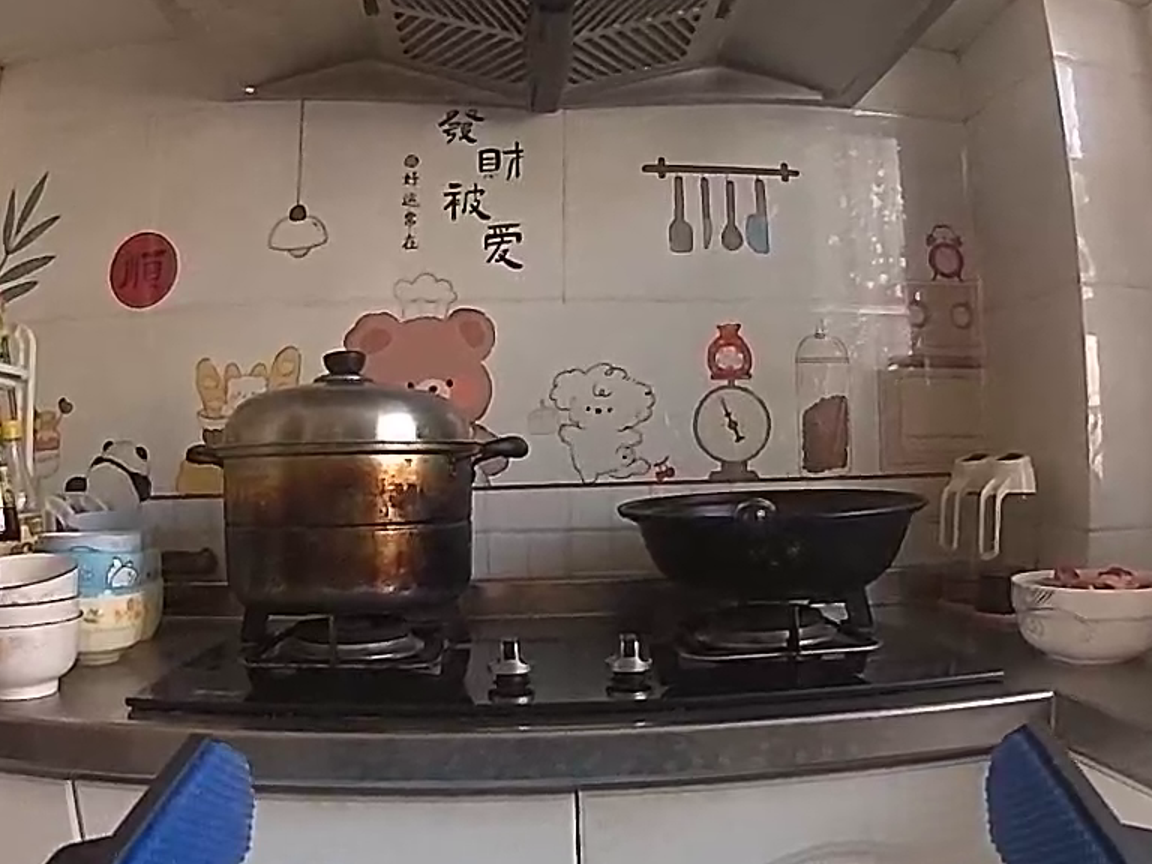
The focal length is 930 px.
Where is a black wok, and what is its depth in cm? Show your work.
Location: (767, 540)
Edges: (645, 542), (902, 542)
Apparent size = 902 − 645 = 257 px
Real size ≈ 25.2 cm
Depth = focal length × real size / apparent size = 930 × 25.2 / 257 = 91.2 cm
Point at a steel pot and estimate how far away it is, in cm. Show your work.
Location: (341, 473)
Edges: (300, 612), (397, 389)
Apparent size = √((397 − 300)² + (612 − 389)²) = 243 px
Real size ≈ 22.1 cm
Depth = focal length × real size / apparent size = 930 × 22.1 / 243 = 84.6 cm
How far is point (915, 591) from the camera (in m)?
1.180
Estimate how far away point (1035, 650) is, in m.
0.826
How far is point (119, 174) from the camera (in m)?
1.107
